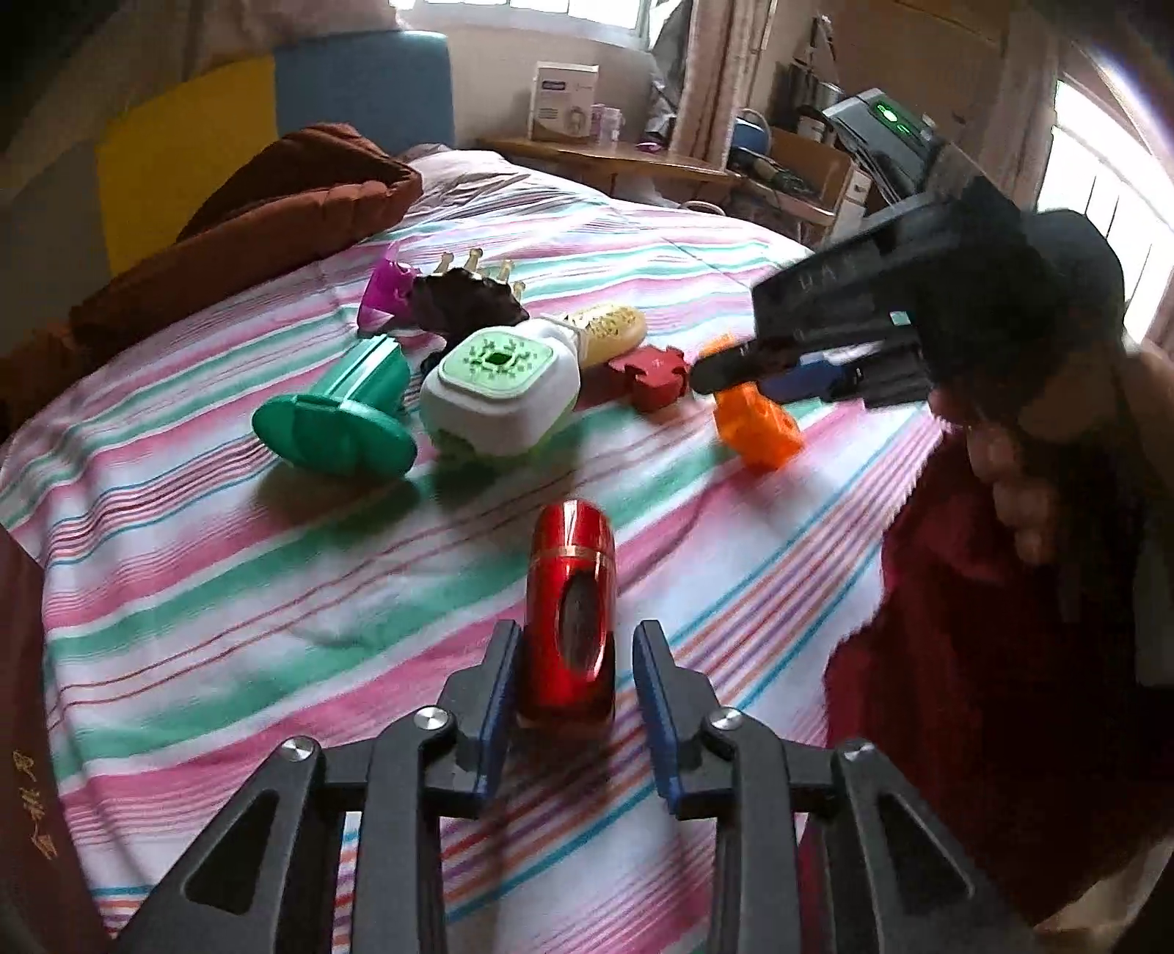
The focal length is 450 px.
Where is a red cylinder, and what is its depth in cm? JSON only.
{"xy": [569, 671], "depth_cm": 10.7}
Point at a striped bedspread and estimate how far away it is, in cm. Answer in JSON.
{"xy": [234, 604], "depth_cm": 12.4}
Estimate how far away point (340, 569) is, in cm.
14.2
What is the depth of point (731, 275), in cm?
37.0
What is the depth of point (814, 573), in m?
0.17
